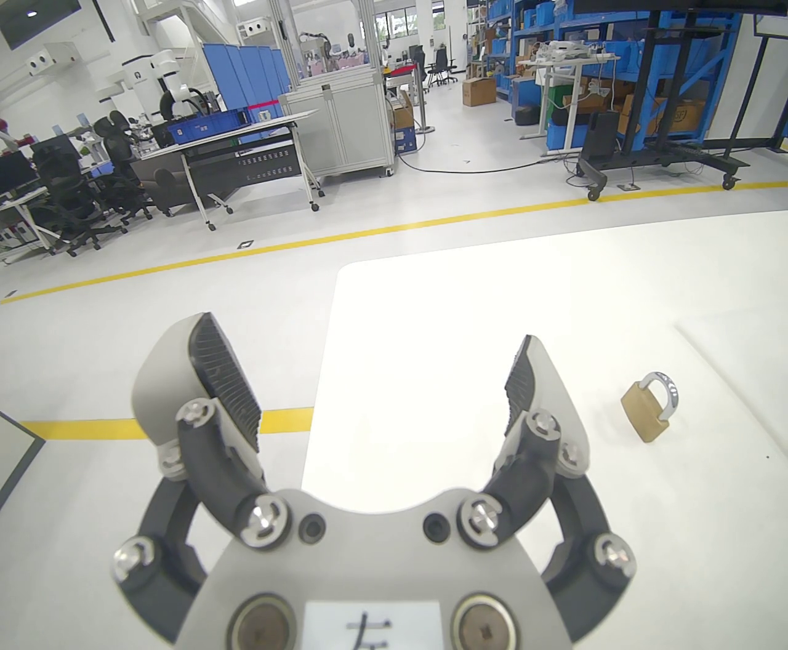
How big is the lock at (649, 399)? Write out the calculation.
Actual span ≈ 4.2 cm
Edges: (637, 381), (668, 426)
Apparent span = √((668 - 637)² + (426 - 381)²) = 55 px
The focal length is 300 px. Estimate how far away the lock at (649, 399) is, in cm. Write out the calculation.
Distance from the camera = focal length × actual span / apparent span = 300 × 4.2 / 55 = 22.9 cm
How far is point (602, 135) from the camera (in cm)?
192.0
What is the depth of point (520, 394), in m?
0.11
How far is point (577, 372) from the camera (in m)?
0.31
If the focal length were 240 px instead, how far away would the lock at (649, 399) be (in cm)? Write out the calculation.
Distance from the camera = focal length × actual span / apparent span = 240 × 4.2 / 55 = 18.3 cm
